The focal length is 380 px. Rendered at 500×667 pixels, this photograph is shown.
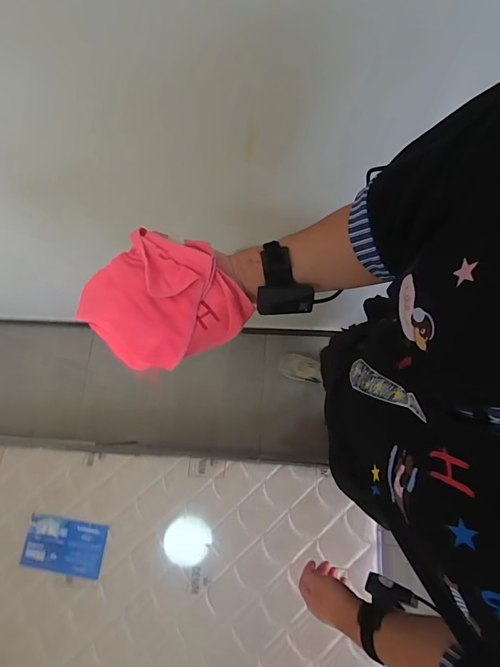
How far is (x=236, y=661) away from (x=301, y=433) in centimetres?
103.9

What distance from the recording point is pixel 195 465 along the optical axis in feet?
3.791

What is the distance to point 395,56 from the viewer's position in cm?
46.2

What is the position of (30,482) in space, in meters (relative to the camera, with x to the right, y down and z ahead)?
(-0.681, 0.462, 1.170)

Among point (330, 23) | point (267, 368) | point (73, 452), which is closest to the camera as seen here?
point (330, 23)

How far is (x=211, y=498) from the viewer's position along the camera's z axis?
1121mm

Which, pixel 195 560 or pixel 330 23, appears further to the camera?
pixel 195 560

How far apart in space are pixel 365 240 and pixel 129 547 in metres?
1.087

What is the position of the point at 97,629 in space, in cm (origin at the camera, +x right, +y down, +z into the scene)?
(-42.1, 81.4, 104.8)

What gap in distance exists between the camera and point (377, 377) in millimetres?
426

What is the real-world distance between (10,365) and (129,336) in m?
1.905

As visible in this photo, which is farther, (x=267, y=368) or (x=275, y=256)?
(x=267, y=368)

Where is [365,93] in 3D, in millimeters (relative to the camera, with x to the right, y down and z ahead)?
(160, -333, 517)

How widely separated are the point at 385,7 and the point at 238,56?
0.179 meters

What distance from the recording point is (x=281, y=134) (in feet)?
1.955

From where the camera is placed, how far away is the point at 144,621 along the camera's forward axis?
1057mm

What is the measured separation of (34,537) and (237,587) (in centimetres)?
60.9

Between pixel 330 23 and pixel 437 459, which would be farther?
pixel 330 23

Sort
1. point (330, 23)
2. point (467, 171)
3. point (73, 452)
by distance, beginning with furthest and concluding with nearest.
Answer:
point (73, 452)
point (330, 23)
point (467, 171)

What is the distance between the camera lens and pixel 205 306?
476mm

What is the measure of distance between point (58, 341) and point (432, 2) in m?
2.061

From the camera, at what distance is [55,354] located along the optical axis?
2.029m

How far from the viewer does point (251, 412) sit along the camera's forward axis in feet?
6.636
